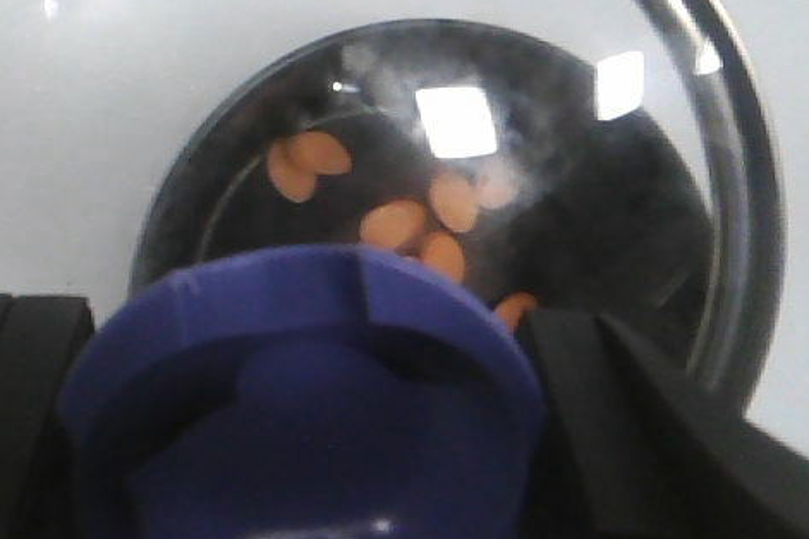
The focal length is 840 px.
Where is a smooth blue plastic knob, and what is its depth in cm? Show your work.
Pixel: (303, 424)
Opposite edges: (67, 429), (540, 429)
Apparent span = 540 - 67 = 473 px
Actual span ≈ 5.1 cm
Distance = focal length × actual span / apparent span = 840 × 5.1 / 473 = 9.1 cm
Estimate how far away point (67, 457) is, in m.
0.09
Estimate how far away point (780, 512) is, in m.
0.07
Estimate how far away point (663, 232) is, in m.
0.26
